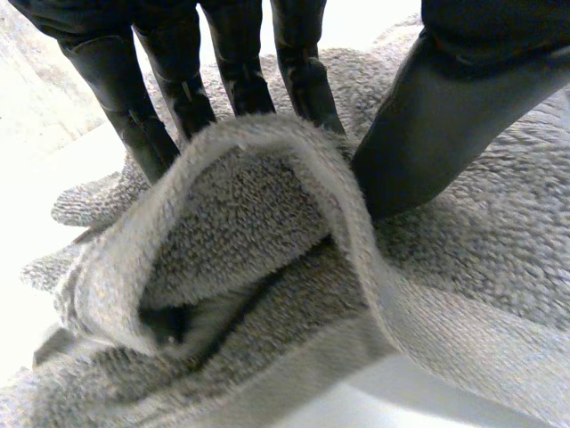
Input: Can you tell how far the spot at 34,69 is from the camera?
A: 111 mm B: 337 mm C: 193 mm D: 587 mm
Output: D
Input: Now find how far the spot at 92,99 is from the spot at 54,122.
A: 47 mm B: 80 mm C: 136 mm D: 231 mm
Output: B
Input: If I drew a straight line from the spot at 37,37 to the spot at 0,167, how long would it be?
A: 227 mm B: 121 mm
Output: A
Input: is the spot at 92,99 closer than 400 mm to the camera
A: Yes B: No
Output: B
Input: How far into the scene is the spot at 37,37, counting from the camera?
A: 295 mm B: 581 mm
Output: B
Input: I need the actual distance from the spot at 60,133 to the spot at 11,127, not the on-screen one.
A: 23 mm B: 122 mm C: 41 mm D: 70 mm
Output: D
